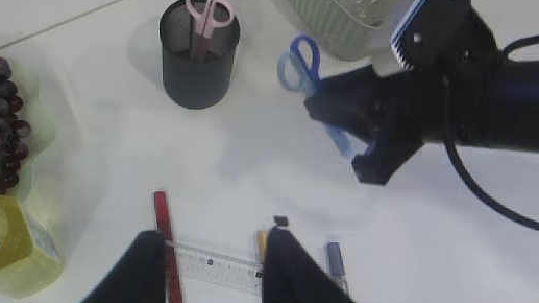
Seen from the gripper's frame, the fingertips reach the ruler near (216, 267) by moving one centimetre to the right, twenty-five centimetres down and thirty-four centimetres forward.
